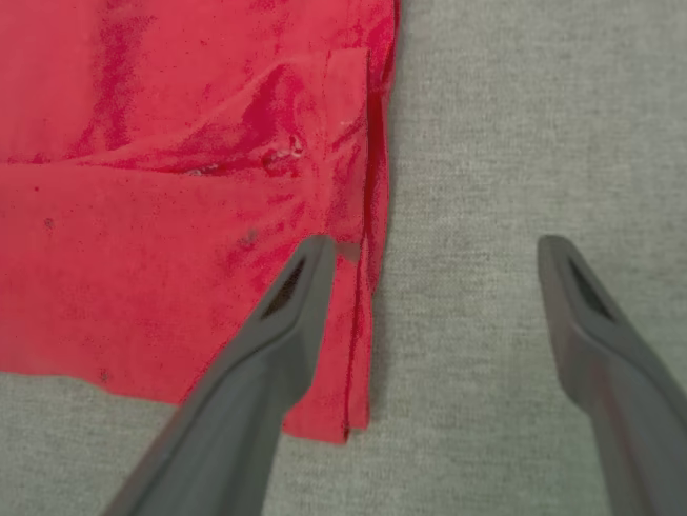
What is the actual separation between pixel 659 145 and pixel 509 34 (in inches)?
2.40

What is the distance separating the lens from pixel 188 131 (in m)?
0.18

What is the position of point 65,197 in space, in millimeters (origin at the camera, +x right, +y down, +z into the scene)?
(-96, -22, 193)

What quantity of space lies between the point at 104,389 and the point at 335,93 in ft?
0.41

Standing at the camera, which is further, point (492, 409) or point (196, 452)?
point (492, 409)

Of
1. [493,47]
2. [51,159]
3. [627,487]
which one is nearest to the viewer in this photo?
[627,487]

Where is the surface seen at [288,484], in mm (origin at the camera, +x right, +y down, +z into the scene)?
(-16, 68, 164)

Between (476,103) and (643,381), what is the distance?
0.373ft

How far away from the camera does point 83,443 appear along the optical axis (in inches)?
7.46

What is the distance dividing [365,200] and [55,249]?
11.1cm

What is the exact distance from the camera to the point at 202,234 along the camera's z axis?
0.18 metres

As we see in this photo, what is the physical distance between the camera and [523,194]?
0.492 ft

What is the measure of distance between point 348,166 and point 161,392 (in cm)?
9.6

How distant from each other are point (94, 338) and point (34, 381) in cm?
3.1

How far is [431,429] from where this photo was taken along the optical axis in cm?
15.1

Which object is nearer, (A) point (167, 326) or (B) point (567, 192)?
(B) point (567, 192)

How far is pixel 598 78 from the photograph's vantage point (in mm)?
149

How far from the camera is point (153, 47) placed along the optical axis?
204 mm

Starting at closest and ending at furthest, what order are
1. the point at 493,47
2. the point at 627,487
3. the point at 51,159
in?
the point at 627,487 → the point at 493,47 → the point at 51,159

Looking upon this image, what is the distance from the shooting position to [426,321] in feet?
0.51

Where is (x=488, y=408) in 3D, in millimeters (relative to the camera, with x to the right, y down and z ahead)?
(42, 43, 146)

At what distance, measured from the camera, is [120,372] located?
0.19 meters
